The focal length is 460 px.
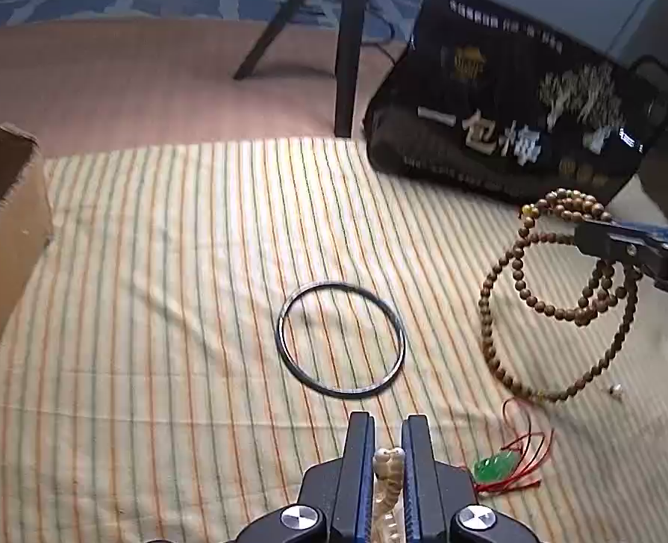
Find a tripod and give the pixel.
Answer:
(342,27)

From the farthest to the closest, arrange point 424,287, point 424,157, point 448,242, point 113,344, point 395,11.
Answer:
point 395,11 > point 424,157 > point 448,242 > point 424,287 > point 113,344

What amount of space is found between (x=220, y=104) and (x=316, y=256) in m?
0.18

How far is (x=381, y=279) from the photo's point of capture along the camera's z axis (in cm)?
27.7

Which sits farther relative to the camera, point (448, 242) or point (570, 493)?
point (448, 242)

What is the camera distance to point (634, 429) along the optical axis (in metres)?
0.25

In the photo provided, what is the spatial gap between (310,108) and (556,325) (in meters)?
0.27

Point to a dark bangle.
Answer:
(342, 338)

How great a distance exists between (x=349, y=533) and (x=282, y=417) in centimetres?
13.6

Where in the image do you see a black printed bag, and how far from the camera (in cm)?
[510,131], 32.9 cm

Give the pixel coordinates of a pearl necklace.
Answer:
(387, 497)

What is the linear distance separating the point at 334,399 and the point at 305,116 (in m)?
0.26

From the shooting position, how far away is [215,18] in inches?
18.83

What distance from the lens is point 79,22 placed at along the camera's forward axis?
417mm

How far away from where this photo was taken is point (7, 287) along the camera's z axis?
18.6 centimetres

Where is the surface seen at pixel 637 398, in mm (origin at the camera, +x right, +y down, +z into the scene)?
(216, 88, 268)

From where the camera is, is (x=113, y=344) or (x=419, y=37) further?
(x=419, y=37)

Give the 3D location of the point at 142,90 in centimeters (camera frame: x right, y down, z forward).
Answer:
(-16.8, -15.7, 35.2)

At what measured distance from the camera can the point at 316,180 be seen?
0.32 m

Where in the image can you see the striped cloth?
(145, 363)

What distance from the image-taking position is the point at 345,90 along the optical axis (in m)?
0.36

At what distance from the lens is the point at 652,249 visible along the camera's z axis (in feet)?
0.53
